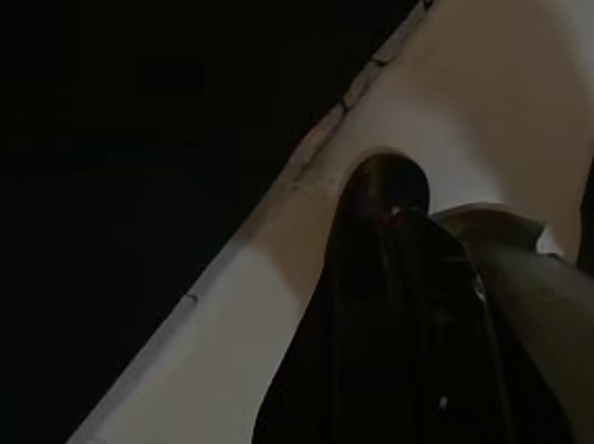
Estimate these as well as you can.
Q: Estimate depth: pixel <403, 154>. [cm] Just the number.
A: 61.7
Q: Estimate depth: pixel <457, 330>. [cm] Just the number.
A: 7.4
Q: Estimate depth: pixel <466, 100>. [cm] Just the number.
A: 60.8
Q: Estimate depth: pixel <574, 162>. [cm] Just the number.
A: 63.8
